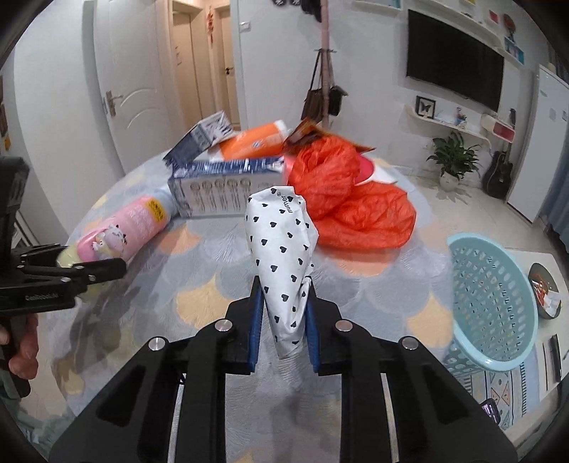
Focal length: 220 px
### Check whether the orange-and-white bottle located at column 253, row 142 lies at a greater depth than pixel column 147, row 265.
yep

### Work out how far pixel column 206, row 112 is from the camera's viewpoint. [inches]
112.1 in

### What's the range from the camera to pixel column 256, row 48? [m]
1.236 m

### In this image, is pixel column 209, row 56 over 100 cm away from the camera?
yep

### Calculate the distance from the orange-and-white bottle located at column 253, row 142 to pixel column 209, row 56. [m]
3.255 m

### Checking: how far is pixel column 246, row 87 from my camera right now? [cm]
147.3 cm

